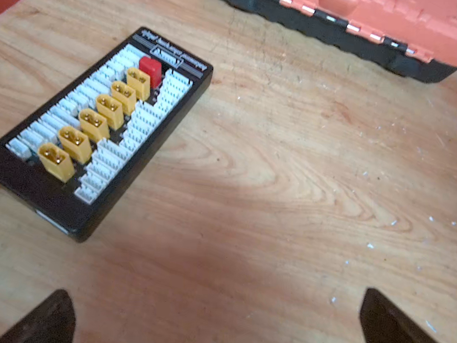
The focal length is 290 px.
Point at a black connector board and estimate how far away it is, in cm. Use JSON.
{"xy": [72, 192], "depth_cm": 15.2}
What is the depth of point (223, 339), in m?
0.145
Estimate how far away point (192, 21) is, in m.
0.274
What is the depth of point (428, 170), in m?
0.232
